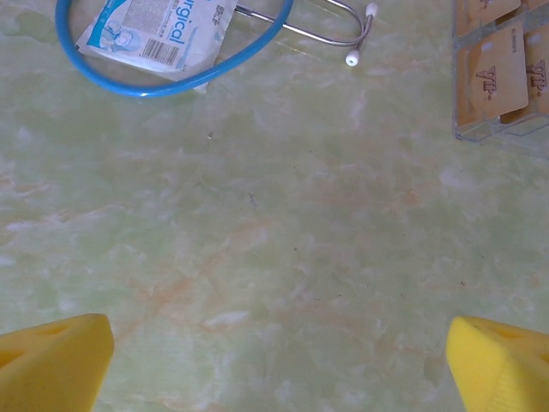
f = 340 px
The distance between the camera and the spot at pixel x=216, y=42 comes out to 285mm.
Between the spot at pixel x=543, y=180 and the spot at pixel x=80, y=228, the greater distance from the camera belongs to the spot at pixel x=543, y=180.
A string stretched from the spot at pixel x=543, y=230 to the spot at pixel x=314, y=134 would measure 217mm.
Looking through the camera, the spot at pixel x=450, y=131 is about 306mm away.
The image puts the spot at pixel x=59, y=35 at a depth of 271mm.
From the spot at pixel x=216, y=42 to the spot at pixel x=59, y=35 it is 126mm.
